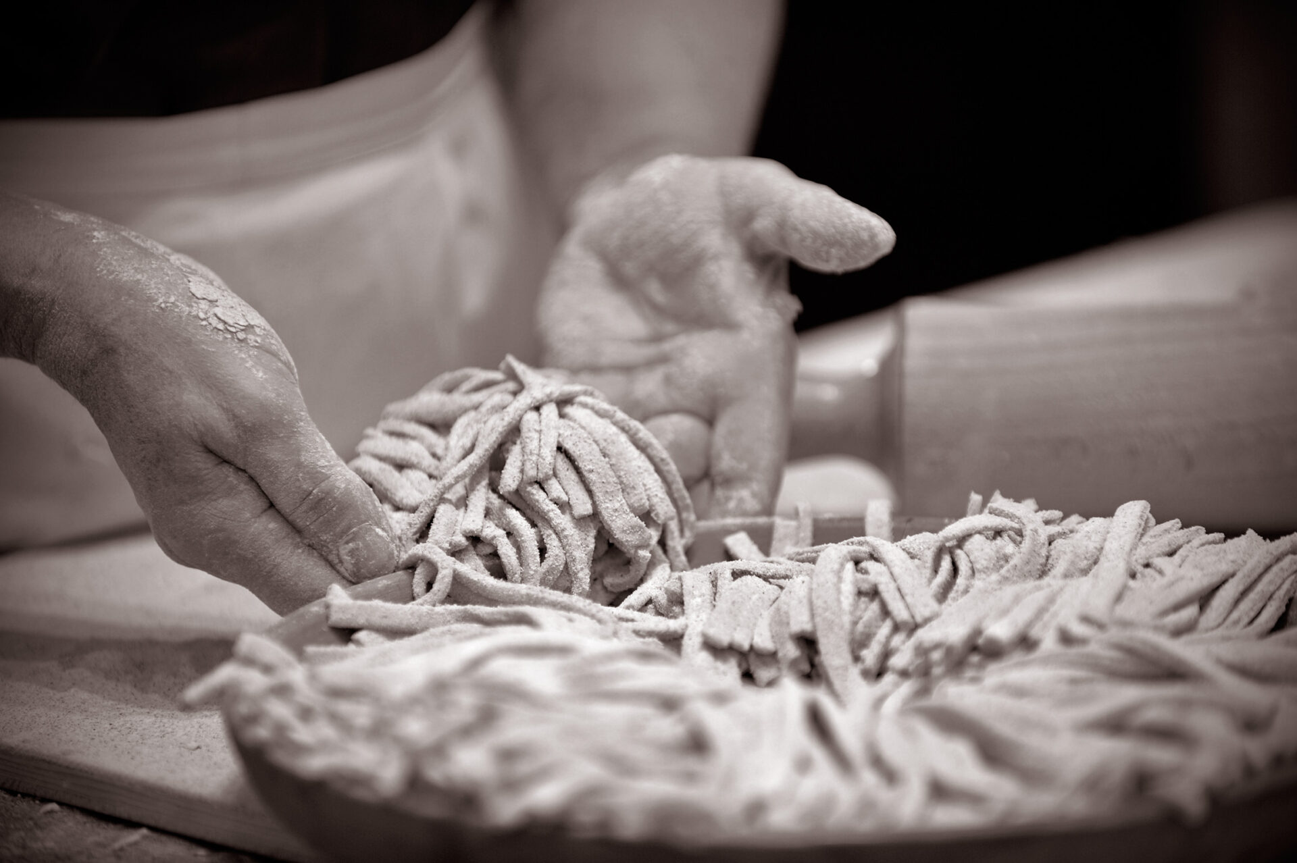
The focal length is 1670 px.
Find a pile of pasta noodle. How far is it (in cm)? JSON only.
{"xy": [524, 483], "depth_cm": 50.6}
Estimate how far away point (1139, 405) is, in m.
0.695
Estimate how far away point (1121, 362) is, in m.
0.707
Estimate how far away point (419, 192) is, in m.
0.748
